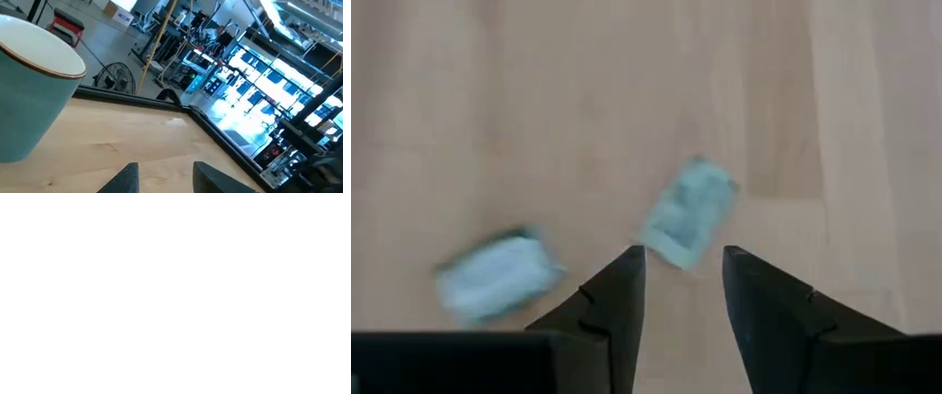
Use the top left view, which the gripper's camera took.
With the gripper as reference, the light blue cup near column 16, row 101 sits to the left.
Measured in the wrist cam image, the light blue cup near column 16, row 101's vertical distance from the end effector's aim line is 0.004 m up.
